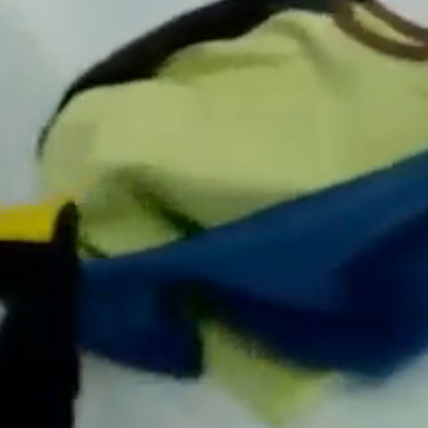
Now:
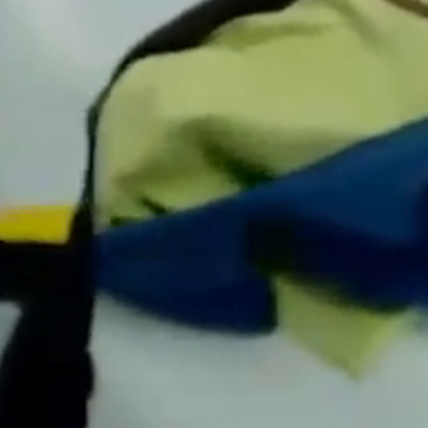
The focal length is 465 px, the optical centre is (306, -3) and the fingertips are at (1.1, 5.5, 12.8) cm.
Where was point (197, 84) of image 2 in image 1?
[140, 123]
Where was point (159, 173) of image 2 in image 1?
[95, 215]
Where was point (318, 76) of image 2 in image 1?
[270, 115]
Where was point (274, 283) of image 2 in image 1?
[202, 334]
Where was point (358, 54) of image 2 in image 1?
[313, 91]
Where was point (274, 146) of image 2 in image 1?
[208, 198]
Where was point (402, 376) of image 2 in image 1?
out of view
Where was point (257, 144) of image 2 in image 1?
[190, 194]
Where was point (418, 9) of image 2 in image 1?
[378, 45]
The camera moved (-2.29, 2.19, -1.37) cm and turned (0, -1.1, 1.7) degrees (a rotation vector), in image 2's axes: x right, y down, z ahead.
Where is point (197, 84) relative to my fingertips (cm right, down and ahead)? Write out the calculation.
Match in image 1: (140, 123)
Lens distortion: too large to triangulate
Estimated depth ≈ 23.8 cm
Right of the camera ≈ -5.7 cm
Down from the camera ≈ 4.6 cm
Offset = (right, down, depth) − fingertips = (-5.7, 4.6, 23.8) − (1.1, 5.5, 12.8) = (-6.8, -0.9, 11.0) cm
Between the fingers? no
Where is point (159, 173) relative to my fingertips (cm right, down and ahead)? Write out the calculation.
Match in image 1: (95, 215)
Lens distortion: too large to triangulate
Estimated depth ≈ 20.2 cm
Right of the camera ≈ -6.9 cm
Down from the camera ≈ 8.3 cm
Offset = (right, down, depth) − fingertips = (-6.9, 8.3, 20.2) − (1.1, 5.5, 12.8) = (-8.0, 2.8, 7.4) cm
Between the fingers? no
